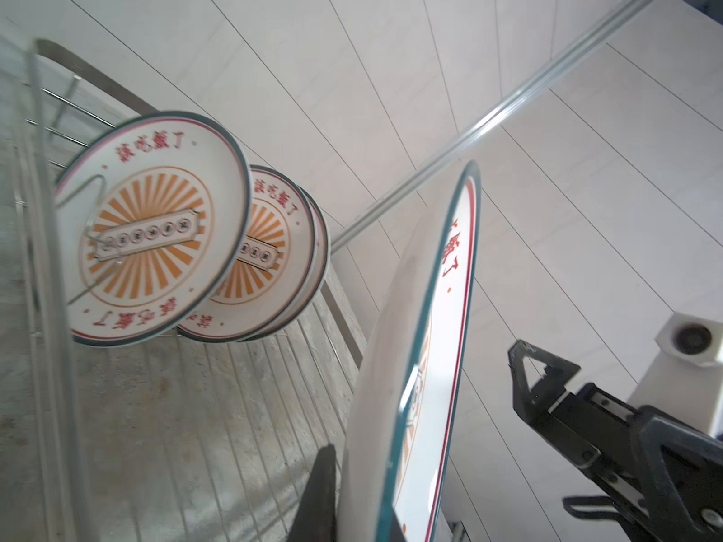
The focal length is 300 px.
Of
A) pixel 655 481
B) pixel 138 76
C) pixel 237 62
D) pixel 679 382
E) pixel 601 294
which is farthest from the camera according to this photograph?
pixel 601 294

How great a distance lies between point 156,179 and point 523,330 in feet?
2.409

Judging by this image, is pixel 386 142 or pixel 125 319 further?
pixel 386 142

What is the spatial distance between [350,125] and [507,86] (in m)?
0.415

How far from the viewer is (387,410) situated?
6.3 centimetres

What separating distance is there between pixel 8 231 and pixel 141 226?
0.367ft

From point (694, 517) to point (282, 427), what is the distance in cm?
34.1

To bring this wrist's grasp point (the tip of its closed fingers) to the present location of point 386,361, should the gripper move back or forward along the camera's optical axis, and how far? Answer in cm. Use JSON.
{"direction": "back", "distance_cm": 2.2}

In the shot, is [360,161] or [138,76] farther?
[360,161]

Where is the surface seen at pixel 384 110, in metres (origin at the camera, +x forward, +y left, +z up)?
(0.683, -0.046, 0.322)

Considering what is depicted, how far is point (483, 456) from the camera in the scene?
67.0cm

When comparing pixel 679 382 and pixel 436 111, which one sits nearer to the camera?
pixel 679 382

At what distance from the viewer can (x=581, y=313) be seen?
67.1 centimetres

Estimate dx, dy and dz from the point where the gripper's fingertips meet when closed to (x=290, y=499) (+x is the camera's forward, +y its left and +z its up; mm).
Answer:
(217, 69, -174)

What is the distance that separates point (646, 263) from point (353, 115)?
0.654 meters

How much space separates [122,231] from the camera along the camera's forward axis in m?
0.225

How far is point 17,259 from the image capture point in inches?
8.55

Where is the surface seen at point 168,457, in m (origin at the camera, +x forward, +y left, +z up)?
(0.231, 0.161, -0.145)

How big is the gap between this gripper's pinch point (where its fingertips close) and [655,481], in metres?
0.201

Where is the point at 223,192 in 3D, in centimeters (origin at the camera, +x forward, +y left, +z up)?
(22.6, 10.6, 5.5)

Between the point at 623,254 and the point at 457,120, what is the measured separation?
0.459 m

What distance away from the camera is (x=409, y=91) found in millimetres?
673

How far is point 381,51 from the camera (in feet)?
1.910

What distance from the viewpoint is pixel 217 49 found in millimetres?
460

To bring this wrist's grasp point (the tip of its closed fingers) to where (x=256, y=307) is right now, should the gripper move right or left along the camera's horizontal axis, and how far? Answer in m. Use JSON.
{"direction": "left", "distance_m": 0.093}

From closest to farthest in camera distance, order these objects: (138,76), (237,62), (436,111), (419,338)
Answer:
(419,338), (138,76), (237,62), (436,111)

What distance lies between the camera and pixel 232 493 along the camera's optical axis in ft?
0.850
